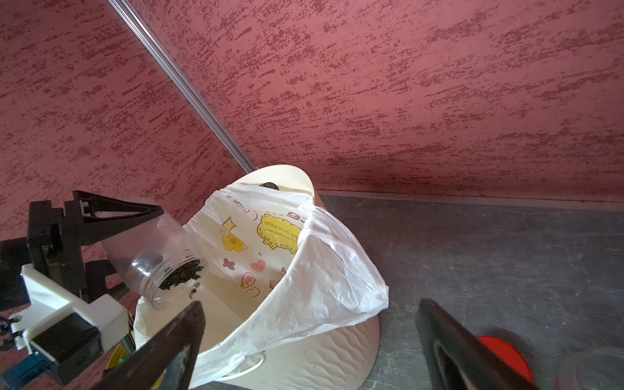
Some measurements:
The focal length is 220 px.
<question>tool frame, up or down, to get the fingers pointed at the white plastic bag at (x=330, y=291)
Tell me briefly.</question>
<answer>Shift down.</answer>
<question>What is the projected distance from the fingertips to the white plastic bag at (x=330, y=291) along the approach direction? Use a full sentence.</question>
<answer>In the gripper's forward direction, the gap from the tips to the white plastic bag at (x=330, y=291) measures 0.080 m.</answer>
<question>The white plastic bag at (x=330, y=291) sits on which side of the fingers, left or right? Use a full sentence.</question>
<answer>To grasp the white plastic bag at (x=330, y=291), the jaws have to slide right.</answer>
